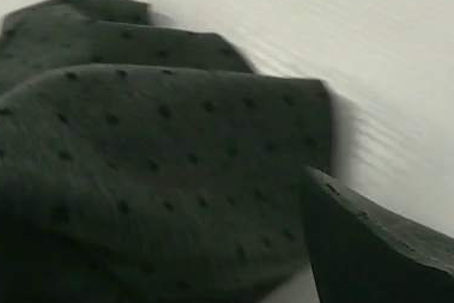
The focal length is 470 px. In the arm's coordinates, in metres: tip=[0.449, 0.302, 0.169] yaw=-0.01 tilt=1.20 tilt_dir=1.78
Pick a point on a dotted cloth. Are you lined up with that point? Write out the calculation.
Dotted cloth: at (212, 147)
Spot straight below the gripper: (208, 187)
Error right in the picture: about -0.001 m
Error up in the picture: about 0.017 m
Picture right, in the arm's axes = (cos(yaw), sin(yaw)) = (cos(-0.01), sin(-0.01)) = (1.000, -0.010)
Picture up, in the arm's axes = (-sin(yaw), cos(yaw)) = (0.010, 1.000)
Move = error right * picture right + error up * picture up = -0.001 * (1.000, -0.010) + 0.017 * (0.010, 1.000) = (-0.001, 0.017) m
Target = tip + move = (0.449, 0.302) + (-0.001, 0.017) = (0.448, 0.319) m
Distance to move = sqrt((-0.001)^2 + 0.017^2) = 0.017 m
Lined up (within 0.02 m)? 0.017 < 0.02, so yes
